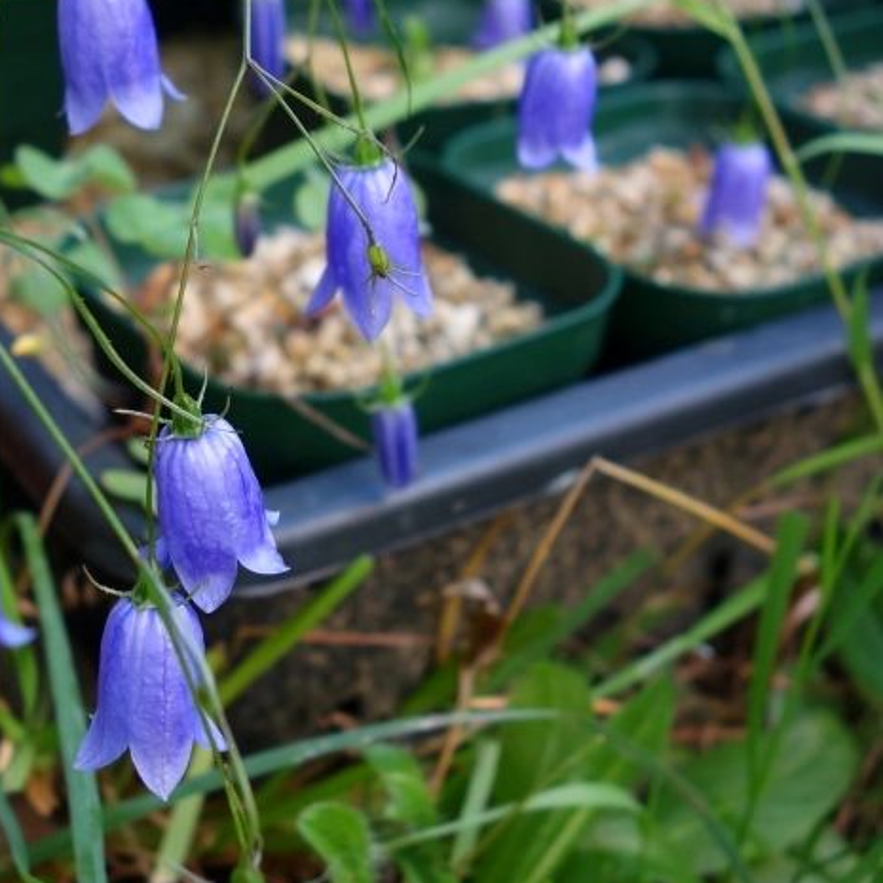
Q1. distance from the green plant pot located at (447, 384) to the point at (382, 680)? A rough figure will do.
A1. about 0.05 m

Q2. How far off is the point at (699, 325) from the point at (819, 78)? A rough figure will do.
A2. about 0.13 m

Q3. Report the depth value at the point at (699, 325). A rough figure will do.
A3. about 0.43 m

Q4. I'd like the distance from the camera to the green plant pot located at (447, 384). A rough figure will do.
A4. about 0.40 m

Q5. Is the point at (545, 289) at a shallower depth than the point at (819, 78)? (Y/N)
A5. Y

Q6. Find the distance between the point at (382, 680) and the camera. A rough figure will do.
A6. about 0.41 m

